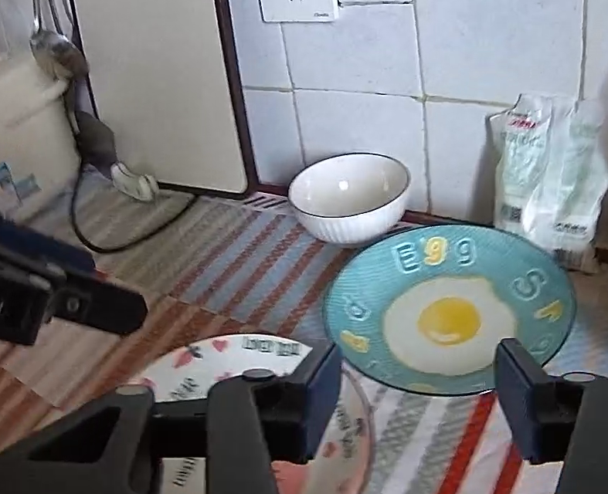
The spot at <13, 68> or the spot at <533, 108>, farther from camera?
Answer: the spot at <13, 68>
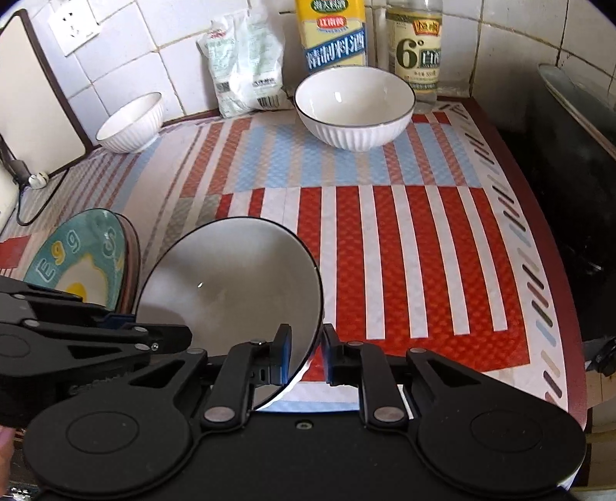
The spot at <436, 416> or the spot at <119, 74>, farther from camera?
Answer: the spot at <119, 74>
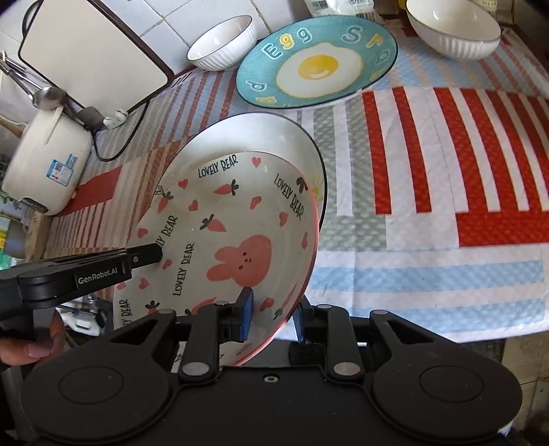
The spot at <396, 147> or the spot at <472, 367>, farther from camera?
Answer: the spot at <396, 147>
